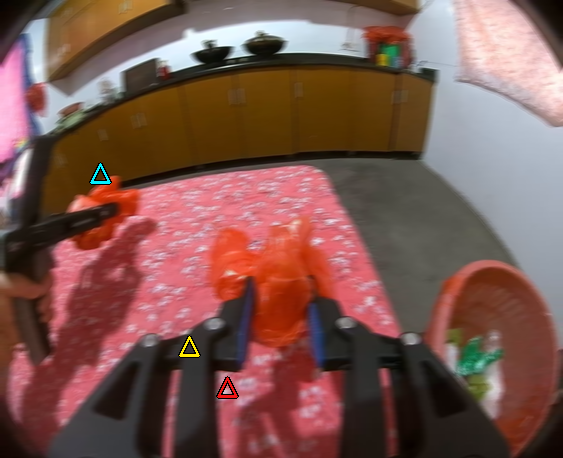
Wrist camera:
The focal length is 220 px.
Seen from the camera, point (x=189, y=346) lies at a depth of 61 millimeters.
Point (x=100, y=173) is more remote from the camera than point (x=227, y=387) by 1274 millimeters.
